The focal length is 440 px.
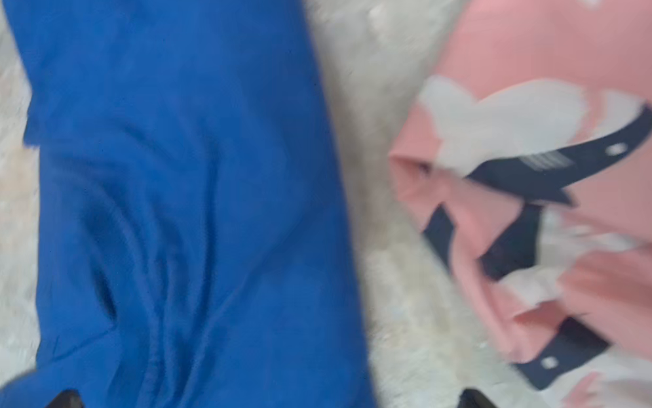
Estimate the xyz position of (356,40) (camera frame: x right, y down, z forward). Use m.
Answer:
(0.014, -0.080, 0.230)

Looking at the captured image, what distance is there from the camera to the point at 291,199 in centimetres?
21.4

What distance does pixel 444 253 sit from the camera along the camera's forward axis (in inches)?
8.38

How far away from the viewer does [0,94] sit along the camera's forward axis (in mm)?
261

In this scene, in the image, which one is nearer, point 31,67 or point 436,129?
point 436,129

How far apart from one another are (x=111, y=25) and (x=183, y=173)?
0.093 metres

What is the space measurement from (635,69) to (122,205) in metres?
0.249

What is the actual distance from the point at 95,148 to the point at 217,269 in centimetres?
9.7

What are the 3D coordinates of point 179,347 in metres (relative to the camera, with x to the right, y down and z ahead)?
(-0.075, 0.067, 0.219)

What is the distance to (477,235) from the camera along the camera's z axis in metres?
0.210

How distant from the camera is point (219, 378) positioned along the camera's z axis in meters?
0.218

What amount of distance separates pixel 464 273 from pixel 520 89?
79mm

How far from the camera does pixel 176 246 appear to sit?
0.739 ft

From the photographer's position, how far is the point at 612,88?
20.3 centimetres

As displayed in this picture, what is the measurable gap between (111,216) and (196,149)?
0.059m

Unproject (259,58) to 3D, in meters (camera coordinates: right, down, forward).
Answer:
(-0.036, -0.070, 0.220)

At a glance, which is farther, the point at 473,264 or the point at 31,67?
the point at 31,67

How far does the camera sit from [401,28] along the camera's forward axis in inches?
8.94

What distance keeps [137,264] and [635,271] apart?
223mm

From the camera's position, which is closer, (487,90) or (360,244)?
(487,90)

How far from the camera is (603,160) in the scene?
199mm
